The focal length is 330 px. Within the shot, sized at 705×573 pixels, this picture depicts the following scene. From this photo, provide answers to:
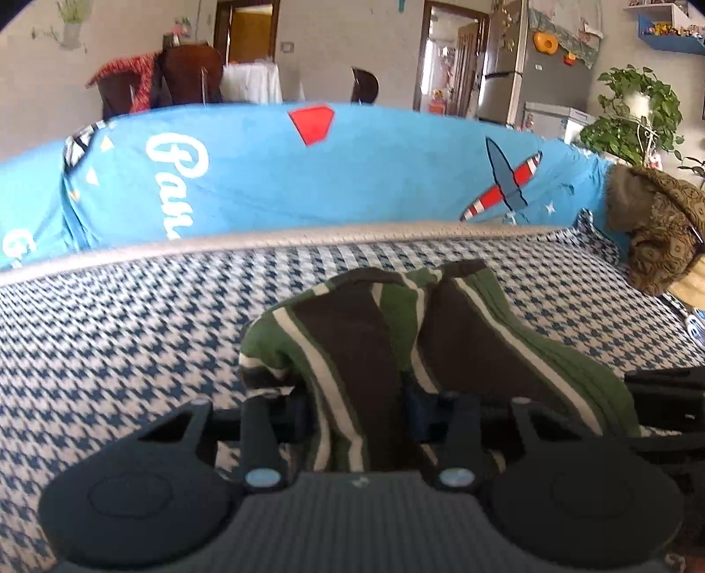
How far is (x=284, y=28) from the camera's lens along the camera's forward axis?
9.303 ft

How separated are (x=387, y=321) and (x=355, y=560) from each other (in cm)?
12.6

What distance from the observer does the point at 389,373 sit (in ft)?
0.460

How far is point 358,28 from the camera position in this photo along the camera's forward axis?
285.5cm

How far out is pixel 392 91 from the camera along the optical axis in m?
3.331

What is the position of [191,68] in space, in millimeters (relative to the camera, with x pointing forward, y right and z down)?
(980, -710, -993)

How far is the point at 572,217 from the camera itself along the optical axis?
0.528 m

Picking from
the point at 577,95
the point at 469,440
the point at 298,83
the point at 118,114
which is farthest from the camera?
the point at 298,83

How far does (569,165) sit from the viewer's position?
19.03 inches

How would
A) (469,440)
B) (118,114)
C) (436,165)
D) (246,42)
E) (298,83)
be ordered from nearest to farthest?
(469,440) < (436,165) < (118,114) < (298,83) < (246,42)

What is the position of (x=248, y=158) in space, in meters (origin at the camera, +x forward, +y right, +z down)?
(0.358, -0.136, -0.179)

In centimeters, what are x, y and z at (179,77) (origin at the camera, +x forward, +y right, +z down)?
(100.4, -77.3, -97.5)

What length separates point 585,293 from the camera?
35.2 centimetres

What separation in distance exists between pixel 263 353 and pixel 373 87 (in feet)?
8.728

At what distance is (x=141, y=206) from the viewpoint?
0.334 m

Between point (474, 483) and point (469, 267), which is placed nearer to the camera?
point (474, 483)

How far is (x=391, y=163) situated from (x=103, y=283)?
390mm

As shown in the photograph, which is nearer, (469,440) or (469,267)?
(469,440)

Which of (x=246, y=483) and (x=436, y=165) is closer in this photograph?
(x=246, y=483)

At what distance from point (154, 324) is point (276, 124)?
0.902ft

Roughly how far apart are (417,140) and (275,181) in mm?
202

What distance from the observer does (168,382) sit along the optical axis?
0.695 ft

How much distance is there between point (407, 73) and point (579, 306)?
4022mm
